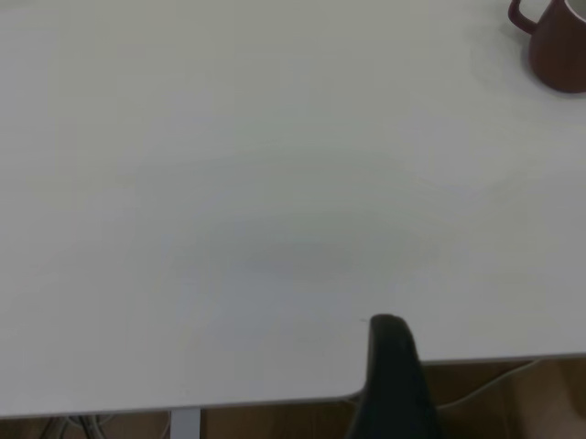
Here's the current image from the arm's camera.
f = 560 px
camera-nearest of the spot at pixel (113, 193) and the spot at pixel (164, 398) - The spot at pixel (164, 398)
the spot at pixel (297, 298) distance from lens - 0.49 m
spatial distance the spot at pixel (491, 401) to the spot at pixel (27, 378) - 1.06 m
